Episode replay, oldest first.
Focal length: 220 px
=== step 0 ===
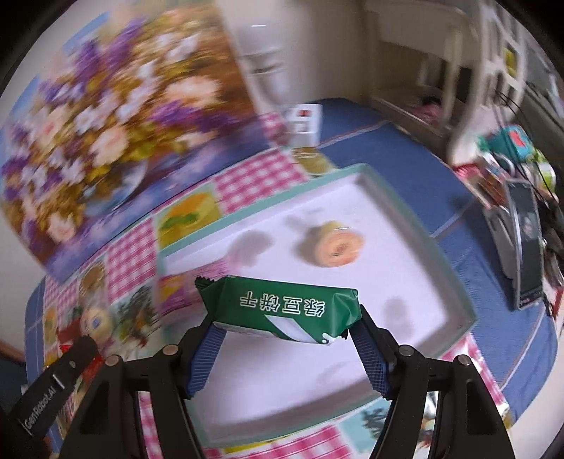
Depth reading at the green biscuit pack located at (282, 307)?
The camera sees the green biscuit pack located at (282, 307) at a depth of 3.7 inches.
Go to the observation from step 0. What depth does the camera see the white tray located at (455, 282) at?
Relative to the camera, the white tray located at (455, 282) sits at a depth of 6.5 inches.
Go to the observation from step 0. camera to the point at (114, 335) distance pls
The estimated depth of the point at (114, 335) from the camera is 8.8 inches.
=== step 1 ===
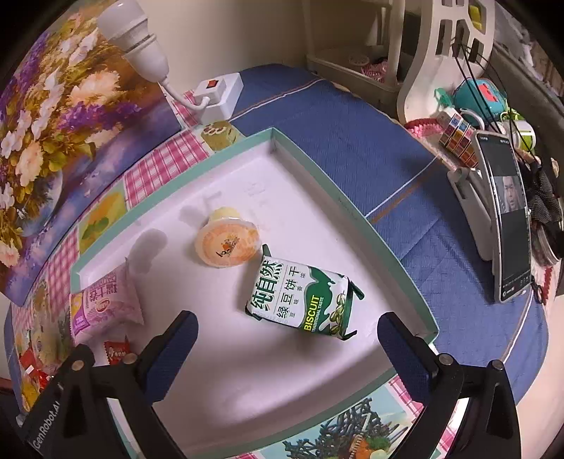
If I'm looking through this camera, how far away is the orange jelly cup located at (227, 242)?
The orange jelly cup located at (227, 242) has a depth from the camera of 5.9 inches.
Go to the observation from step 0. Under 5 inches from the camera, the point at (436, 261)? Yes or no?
No.
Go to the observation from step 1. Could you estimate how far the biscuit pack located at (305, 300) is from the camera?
The camera is separated from the biscuit pack located at (305, 300) by 5.1 inches.
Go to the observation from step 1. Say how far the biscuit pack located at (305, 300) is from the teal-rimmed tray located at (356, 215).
Taking depth into account, the biscuit pack located at (305, 300) and the teal-rimmed tray located at (356, 215) are 2.8 inches apart.
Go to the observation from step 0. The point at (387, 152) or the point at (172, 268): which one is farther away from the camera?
Of the point at (387, 152) and the point at (172, 268), the more distant from the viewpoint is the point at (387, 152).
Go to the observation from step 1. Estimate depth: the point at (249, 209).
The point at (249, 209) appears at a camera distance of 7.5 inches.
